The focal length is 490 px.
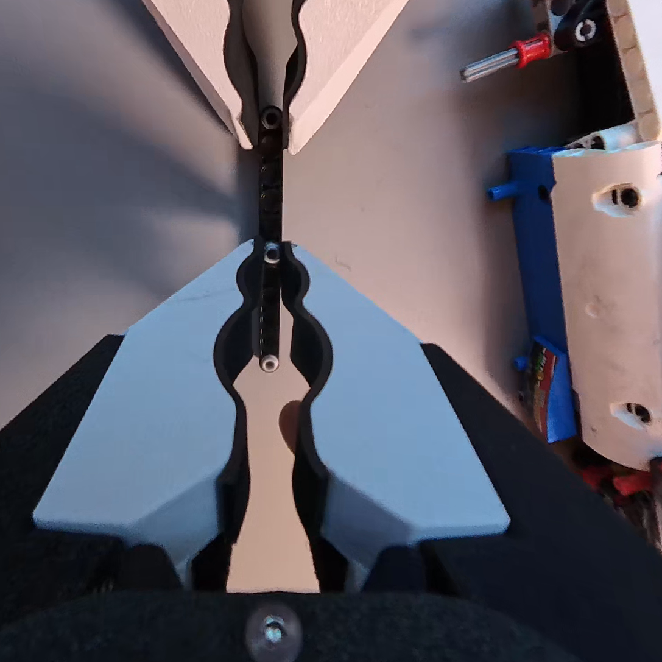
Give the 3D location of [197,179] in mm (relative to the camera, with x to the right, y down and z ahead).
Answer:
(-44, -49, 151)

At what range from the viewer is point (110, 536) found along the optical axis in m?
0.062

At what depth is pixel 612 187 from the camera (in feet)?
0.427

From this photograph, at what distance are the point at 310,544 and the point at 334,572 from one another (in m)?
0.015

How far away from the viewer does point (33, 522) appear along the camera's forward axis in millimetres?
62

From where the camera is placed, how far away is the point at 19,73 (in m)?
0.130

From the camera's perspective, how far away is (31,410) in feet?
0.247

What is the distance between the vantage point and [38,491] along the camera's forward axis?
0.213ft

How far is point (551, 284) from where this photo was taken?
0.166 metres

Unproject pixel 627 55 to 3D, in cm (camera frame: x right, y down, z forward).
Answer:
(7.2, -6.8, 12.5)

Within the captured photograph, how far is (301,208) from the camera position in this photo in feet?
0.525

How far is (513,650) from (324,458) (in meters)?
0.031

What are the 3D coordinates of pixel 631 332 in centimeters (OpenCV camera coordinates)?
(8.0, -0.1, 14.4)

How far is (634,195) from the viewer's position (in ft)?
0.427
